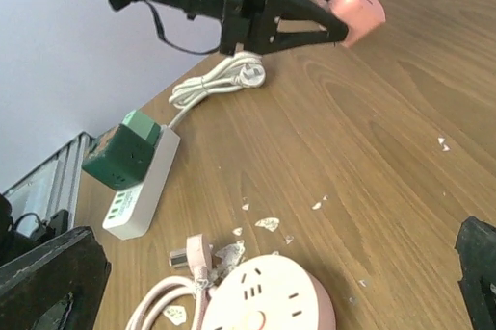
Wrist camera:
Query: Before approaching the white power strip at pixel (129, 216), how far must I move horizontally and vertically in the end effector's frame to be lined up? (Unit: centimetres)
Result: 17.5 cm left, 22.5 cm down
